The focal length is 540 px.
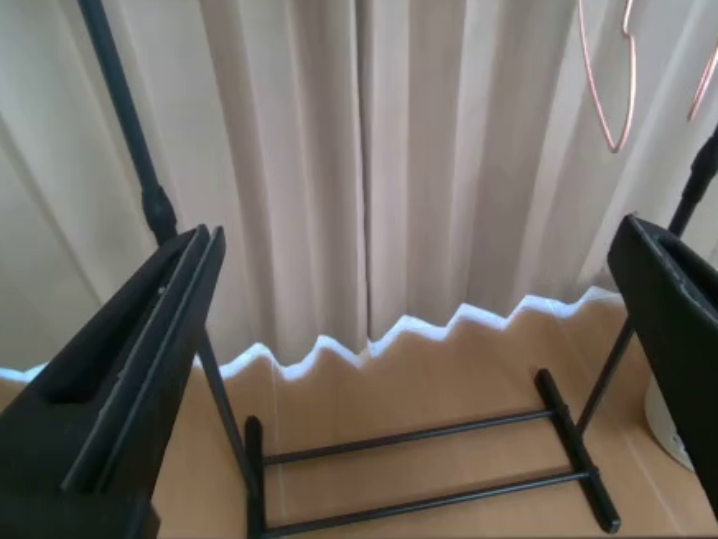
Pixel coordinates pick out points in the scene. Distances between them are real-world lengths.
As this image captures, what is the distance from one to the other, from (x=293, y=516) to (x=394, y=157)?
79.6cm

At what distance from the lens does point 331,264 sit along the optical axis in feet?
4.13

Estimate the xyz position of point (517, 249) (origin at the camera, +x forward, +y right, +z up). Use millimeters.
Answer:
(1324, 394, 49)

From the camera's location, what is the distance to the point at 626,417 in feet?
4.32

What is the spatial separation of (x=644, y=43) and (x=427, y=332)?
2.861 feet

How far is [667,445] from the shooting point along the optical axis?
48.40 inches

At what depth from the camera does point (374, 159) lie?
3.388 ft

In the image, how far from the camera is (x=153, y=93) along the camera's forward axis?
90.8 centimetres

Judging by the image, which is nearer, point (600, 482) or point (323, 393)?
point (600, 482)

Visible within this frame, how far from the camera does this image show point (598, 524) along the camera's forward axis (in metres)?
1.14

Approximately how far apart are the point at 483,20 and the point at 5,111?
812 mm

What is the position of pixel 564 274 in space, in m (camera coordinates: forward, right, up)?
(1.482, 0.570, -0.013)

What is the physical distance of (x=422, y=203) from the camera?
120.7 centimetres

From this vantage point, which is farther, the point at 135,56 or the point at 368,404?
the point at 368,404

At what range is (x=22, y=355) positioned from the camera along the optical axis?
1.37 m

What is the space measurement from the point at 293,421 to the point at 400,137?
0.73 m

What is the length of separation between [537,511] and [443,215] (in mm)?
681

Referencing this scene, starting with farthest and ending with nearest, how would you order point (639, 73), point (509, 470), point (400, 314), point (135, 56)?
point (400, 314) > point (509, 470) > point (639, 73) > point (135, 56)

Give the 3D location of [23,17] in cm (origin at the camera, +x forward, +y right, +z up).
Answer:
(82.0, -50.3, 37.9)

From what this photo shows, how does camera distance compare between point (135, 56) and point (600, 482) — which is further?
point (600, 482)

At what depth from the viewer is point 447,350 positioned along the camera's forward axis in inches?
58.21

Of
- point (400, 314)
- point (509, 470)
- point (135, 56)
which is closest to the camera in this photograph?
point (135, 56)

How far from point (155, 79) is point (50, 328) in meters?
0.74
